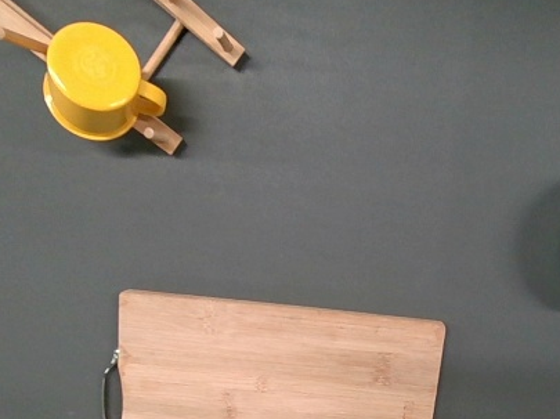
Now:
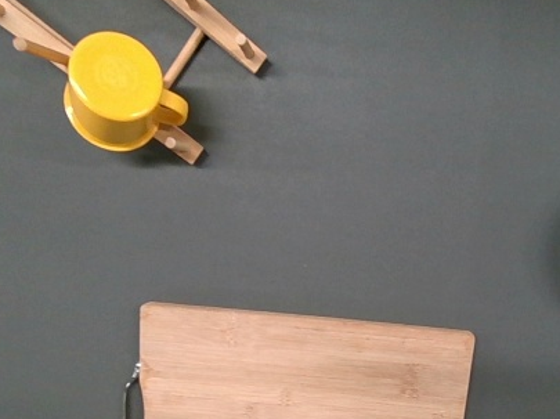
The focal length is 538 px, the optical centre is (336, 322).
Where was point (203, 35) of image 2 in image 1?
[183, 27]
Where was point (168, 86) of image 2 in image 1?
[146, 77]
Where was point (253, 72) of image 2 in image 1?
[232, 65]
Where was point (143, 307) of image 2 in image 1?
[121, 295]
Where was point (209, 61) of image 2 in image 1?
[188, 53]
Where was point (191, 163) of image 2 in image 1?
[170, 154]
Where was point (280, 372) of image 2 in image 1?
[256, 360]
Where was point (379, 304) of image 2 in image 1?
[353, 294]
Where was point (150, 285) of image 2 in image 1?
[128, 273]
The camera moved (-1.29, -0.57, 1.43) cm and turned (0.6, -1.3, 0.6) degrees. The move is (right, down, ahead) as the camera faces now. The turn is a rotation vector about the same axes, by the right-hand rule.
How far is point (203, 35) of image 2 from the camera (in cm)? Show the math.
Match in image 1: (183, 27)
Lens distortion: small
With the camera's turn undone = (183, 27) rotated by (-0.6, 1.3, -0.6) degrees = (194, 38)
Disparity in x = 194 − 203 = -9 px, too small to triangulate
Depth ≈ 48.3 cm
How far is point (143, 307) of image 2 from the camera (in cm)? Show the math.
Match in image 1: (121, 295)
Lens distortion: small
With the camera's turn undone = (121, 295) rotated by (-0.6, 1.3, -0.6) degrees = (135, 303)
Disparity in x = 135 − 143 = -8 px, too small to triangulate
Depth ≈ 52.8 cm
